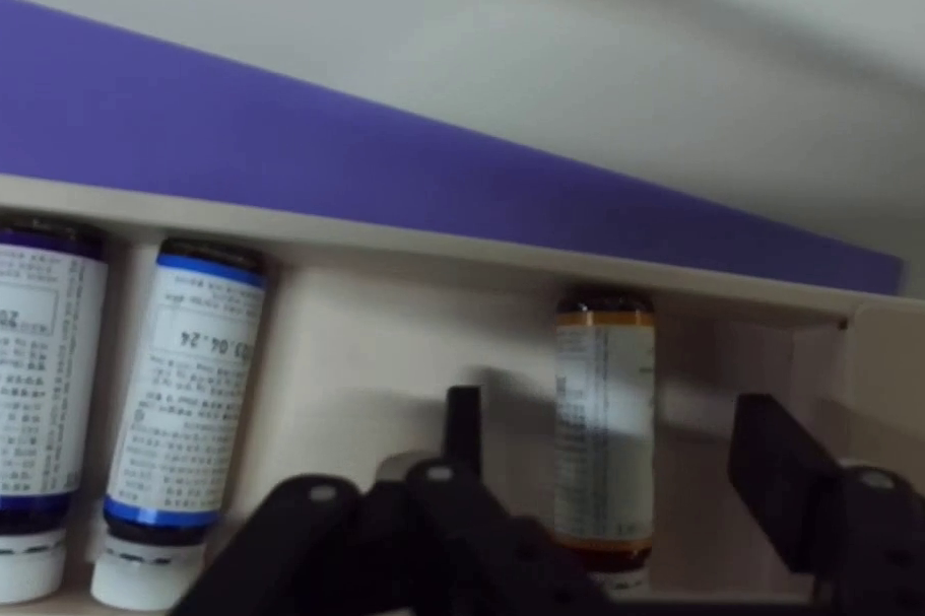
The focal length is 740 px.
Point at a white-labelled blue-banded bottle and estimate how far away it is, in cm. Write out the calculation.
Position in the image: (187, 396)
Edge pixels: (138, 610), (220, 245)
Size in pixels = √((220 - 138)² + (610 - 245)²) = 374 px
Real size ≈ 8.1 cm
Depth = focal length × real size / size in pixels = 740 × 8.1 / 374 = 16.0 cm
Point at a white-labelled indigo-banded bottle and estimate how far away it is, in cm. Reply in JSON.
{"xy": [25, 375], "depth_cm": 15.3}
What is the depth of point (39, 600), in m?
0.159
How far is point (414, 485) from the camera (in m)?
0.120
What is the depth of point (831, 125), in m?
0.217
